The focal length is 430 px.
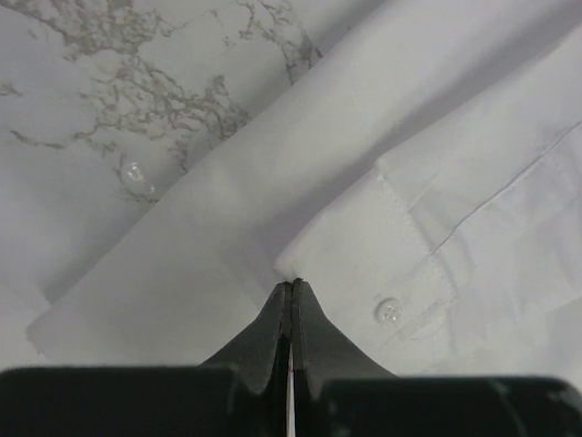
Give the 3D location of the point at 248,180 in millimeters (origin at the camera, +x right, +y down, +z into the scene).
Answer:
(-16, -14, 161)

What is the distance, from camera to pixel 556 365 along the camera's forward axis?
246 mm

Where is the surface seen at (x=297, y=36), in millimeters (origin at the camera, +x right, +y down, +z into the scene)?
(2, -67, 161)

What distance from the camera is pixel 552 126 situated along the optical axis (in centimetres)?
18.5

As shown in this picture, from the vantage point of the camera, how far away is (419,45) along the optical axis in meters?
0.163

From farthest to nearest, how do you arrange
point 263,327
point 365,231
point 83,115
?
point 365,231 > point 83,115 > point 263,327

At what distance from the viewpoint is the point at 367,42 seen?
0.514 ft

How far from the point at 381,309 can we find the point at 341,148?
7.4 cm

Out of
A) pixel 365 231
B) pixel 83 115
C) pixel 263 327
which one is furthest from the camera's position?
pixel 365 231

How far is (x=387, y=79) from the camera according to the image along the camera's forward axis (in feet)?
0.537

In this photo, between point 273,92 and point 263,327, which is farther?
point 273,92

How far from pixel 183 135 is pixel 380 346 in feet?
0.418

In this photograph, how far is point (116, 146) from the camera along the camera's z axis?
0.524ft

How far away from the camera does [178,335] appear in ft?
0.577

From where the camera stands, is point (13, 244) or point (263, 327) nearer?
point (263, 327)

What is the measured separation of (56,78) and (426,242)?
0.155 m

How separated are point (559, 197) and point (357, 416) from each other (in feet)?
0.682

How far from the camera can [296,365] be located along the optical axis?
0.079 m

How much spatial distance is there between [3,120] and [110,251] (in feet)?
0.187

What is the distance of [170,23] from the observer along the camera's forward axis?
15.1cm

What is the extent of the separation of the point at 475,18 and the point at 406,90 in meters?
0.037

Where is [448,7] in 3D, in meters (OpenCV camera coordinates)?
(0.058, -0.078, 0.161)
